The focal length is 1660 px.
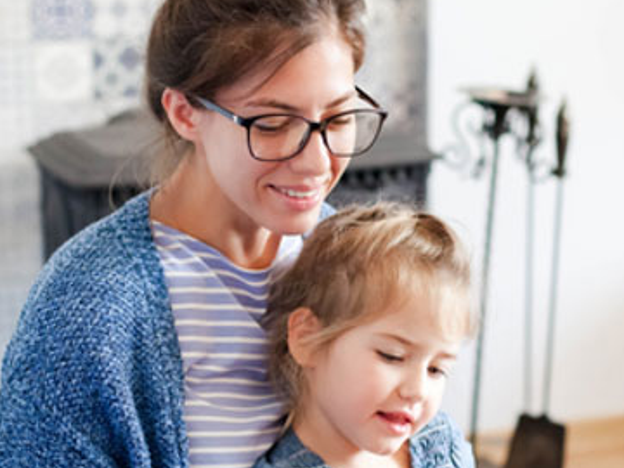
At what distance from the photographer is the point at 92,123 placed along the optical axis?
9.88 ft

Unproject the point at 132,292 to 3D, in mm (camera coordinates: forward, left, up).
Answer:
(1451, 156, -51)

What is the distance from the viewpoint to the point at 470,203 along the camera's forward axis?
3.21m

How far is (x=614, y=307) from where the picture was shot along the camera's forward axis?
11.2 feet

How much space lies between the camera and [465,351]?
328cm

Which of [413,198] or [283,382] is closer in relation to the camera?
[283,382]

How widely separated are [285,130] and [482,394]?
1983 mm

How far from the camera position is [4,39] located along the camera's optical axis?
2920 mm

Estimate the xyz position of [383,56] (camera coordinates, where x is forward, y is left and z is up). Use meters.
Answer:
(3.16, -0.14, 0.34)

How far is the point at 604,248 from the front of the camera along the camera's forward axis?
3.36 metres

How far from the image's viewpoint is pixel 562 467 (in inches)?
119

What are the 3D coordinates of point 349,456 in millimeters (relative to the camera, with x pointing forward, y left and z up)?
(1546, -35, -208)

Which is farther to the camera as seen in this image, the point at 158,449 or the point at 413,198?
the point at 413,198

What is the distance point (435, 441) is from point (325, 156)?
332 millimetres

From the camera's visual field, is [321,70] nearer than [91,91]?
Yes

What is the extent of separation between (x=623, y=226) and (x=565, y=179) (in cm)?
19

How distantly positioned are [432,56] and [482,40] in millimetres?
108

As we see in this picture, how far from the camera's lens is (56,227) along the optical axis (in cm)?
287

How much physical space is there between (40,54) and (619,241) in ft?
4.04

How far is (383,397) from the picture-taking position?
1.50 meters

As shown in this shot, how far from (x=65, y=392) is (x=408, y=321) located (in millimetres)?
321
